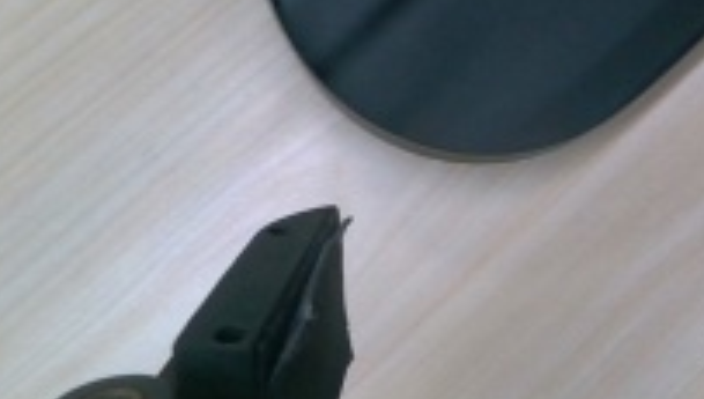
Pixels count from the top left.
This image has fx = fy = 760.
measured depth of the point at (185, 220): 0.276 metres
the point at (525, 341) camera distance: 0.263 metres
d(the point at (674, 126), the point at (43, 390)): 0.242 metres
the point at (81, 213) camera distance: 0.279 metres
